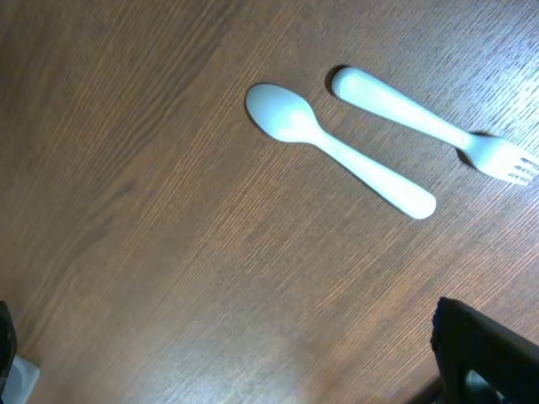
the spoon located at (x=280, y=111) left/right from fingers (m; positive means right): +0.045
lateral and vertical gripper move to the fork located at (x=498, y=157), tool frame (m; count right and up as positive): (+0.192, -0.034)
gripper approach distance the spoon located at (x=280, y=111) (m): 0.203
